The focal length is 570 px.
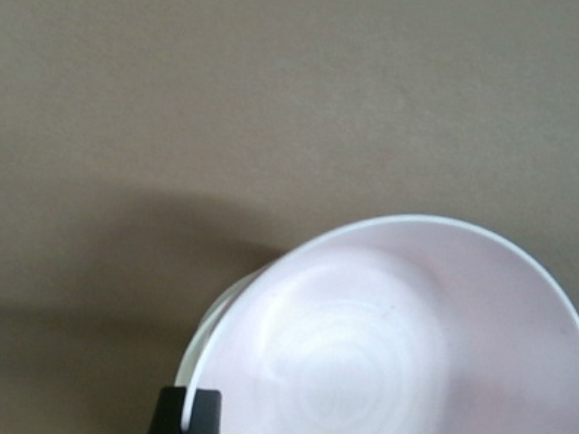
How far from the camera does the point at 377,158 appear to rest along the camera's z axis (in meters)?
0.262

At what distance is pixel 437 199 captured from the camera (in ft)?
0.895

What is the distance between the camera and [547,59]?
279 millimetres

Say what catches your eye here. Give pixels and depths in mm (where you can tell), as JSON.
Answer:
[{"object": "white bowl", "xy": [201, 345]}, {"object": "pink bowl", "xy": [411, 371], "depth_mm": 189}]

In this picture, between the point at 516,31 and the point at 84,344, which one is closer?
the point at 84,344

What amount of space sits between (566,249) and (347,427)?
0.550 feet

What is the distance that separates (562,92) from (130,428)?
0.835 ft

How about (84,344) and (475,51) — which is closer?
(84,344)

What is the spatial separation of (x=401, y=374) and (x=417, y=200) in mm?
103

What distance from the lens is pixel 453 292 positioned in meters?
0.181

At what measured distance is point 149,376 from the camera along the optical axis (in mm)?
246

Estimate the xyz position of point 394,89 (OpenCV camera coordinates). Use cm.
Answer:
(4.6, -5.6, 26.0)

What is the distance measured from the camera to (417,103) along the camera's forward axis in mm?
264

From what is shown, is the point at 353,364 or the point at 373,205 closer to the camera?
the point at 353,364

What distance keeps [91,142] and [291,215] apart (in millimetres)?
92

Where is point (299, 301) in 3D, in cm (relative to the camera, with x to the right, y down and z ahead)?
(0.3, 2.7, 18.1)

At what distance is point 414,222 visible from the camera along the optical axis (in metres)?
0.165

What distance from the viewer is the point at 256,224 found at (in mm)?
250
